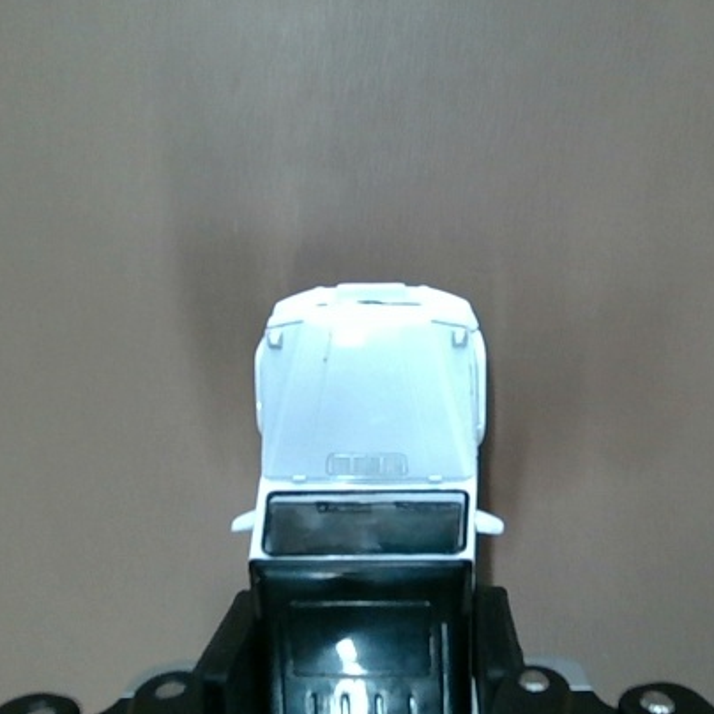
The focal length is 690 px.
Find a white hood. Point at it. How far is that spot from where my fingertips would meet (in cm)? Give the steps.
Where the fingertips would meet: pixel (372, 625), depth: about 16.4 cm
White hood: pixel (368, 405), depth: about 13.8 cm
Ahead = object depth - fingertip depth = 13.8 - 16.4 = -2.6 cm
Right of the fingertips: about 0.1 cm
Down from the fingertips: about -5.4 cm
Straight-line distance = sqrt(ahead^2 + right^2 + down^2) = sqrt((-2.6)^2 + 0.1^2 + (-5.4)^2) = 6.0 cm
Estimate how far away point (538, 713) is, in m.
0.107
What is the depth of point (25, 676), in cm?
18.8
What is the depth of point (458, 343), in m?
0.141
